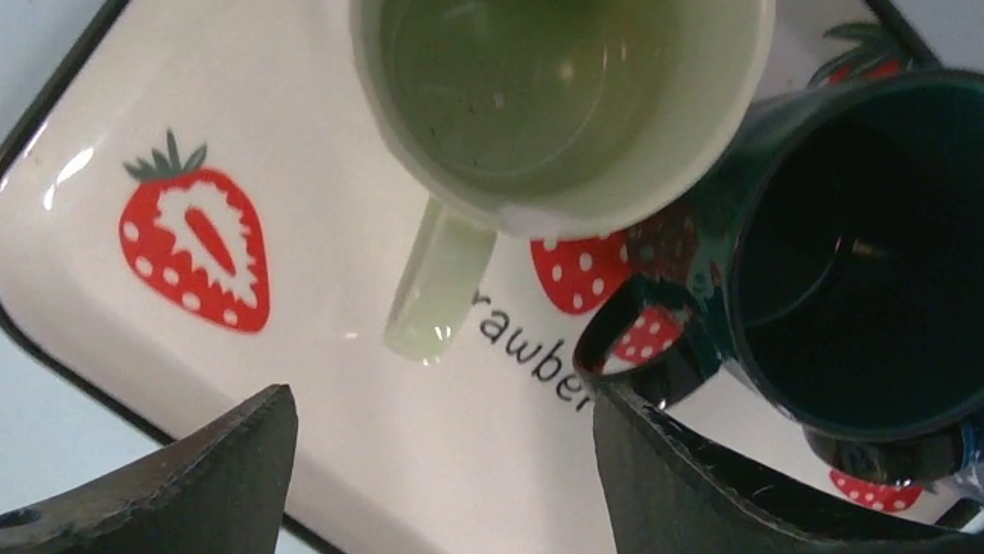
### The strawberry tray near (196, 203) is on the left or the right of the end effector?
left

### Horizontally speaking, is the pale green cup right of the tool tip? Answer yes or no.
yes

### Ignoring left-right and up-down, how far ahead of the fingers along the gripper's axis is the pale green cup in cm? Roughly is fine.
12 centimeters

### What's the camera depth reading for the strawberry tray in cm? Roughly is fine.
22 centimeters

